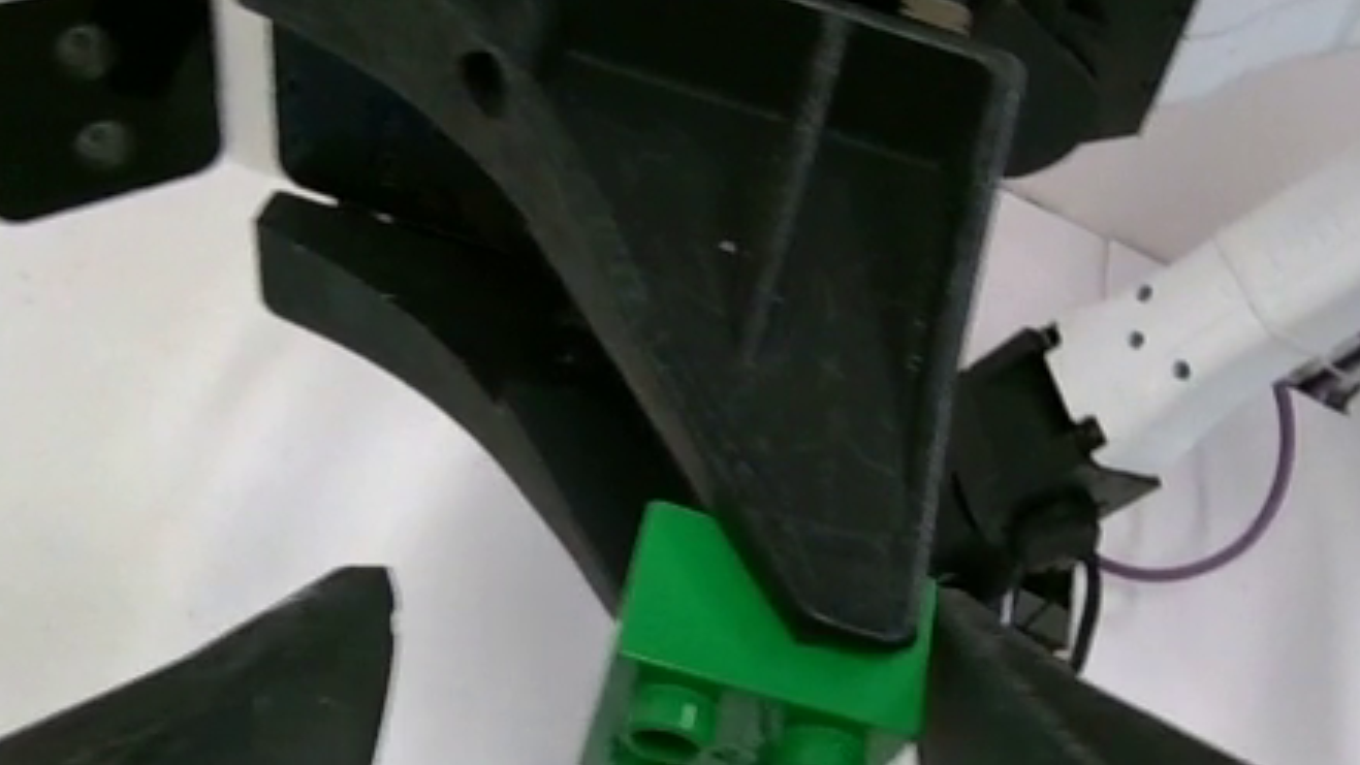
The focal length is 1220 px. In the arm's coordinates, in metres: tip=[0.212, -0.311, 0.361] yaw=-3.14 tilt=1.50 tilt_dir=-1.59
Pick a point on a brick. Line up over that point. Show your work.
Brick: pixel (754, 686)
Where the gripper would land: (641, 608)
Error right in the image ≈ 0.005 m
Error up in the image ≈ -0.020 m
Image right, in the arm's axes = (cos(yaw), sin(yaw)) = (cos(-3.14), sin(-3.14)) = (-1.000, -0.002)
Image up, in the arm's axes = (-sin(yaw), cos(yaw)) = (0.002, -1.000)
Move = error right × image right + error up × image up = 0.005 × (-1.000, -0.002) + (-0.020) × (0.002, -1.000) = (-0.005, 0.020) m
Goal = tip + move = (0.212, -0.311) + (-0.005, 0.020) = (0.207, -0.291) m
Length of the move = √((-0.005)² + 0.020²) = 0.021 m
Lined up before moving (within 0.02 m)? 0.021 ≥ 0.02, so no
